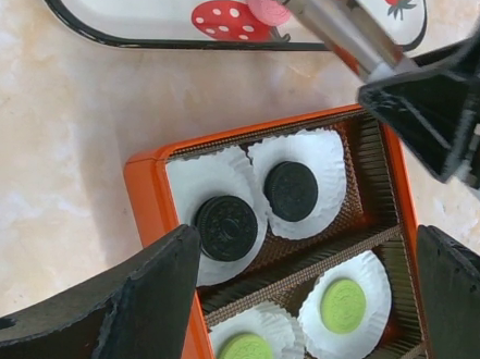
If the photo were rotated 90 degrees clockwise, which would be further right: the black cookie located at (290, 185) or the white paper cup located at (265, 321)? the black cookie
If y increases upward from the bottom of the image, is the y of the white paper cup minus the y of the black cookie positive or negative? negative
